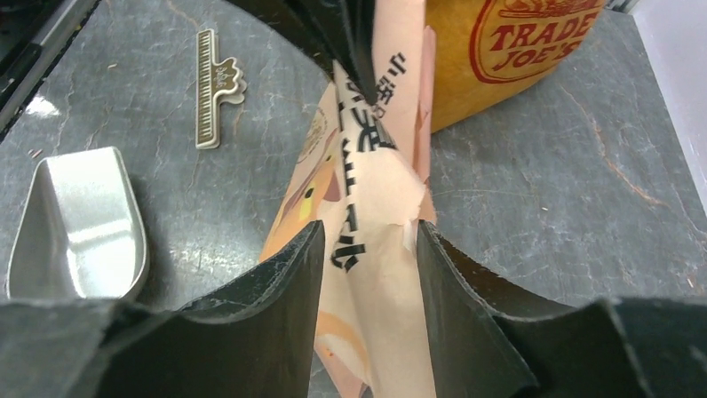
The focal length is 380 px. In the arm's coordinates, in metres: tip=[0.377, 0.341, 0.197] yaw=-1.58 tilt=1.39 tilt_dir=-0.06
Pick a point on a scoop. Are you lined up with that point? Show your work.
Scoop: at (80, 225)
Where the gripper would land, going straight down: (366, 236)
Error right in the image: about -0.192 m
Error up in the image: about 0.062 m
Image right, in the arm's axes = (cos(yaw), sin(yaw)) = (cos(-1.58), sin(-1.58)) = (-0.009, -1.000)
Image up, in the arm's axes = (-sin(yaw), cos(yaw)) = (1.000, -0.009)
Move = error right * image right + error up * image up = -0.192 * (-0.009, -1.000) + 0.062 * (1.000, -0.009) = (0.064, 0.191) m
New position = tip + move = (0.377, 0.341) + (0.064, 0.191) = (0.441, 0.532) m
Distance to move = sqrt(0.064^2 + 0.191^2) = 0.201 m
Lined up (within 0.02 m)? 0.201 >= 0.02, so no
